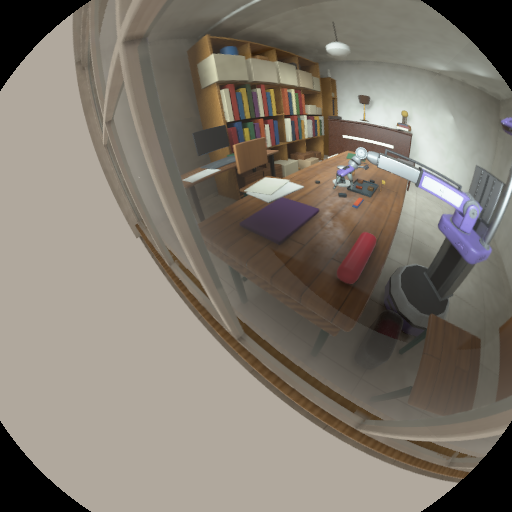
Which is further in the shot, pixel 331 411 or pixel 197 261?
pixel 331 411

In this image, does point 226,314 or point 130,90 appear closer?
point 130,90

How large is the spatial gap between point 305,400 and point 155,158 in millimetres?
1071

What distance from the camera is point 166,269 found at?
1476 millimetres

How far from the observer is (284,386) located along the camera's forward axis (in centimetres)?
73.9

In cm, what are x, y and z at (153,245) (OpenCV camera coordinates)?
(-108.8, -11.1, 173.9)

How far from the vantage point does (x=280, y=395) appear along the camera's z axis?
879 millimetres

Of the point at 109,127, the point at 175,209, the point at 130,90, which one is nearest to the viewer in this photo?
the point at 130,90

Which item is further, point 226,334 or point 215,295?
point 226,334

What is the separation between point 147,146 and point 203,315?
1029mm

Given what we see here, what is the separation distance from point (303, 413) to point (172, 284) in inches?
61.25

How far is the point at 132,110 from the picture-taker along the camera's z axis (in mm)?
235

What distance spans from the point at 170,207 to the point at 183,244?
0.118 metres

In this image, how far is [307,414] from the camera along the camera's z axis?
76.1cm

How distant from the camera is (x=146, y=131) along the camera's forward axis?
0.270 metres

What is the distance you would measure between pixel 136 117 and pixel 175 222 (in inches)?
10.78

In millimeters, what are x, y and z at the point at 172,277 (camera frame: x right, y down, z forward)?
(-686, 177, 1395)

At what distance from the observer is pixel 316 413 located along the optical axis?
606 mm

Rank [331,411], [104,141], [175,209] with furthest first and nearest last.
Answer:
1. [104,141]
2. [331,411]
3. [175,209]

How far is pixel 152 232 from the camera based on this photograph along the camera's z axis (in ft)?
3.997

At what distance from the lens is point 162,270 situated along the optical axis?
6.011 feet

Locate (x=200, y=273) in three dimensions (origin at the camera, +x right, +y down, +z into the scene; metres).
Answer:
(-0.175, 0.055, 0.558)

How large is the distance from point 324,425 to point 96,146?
350.0 cm
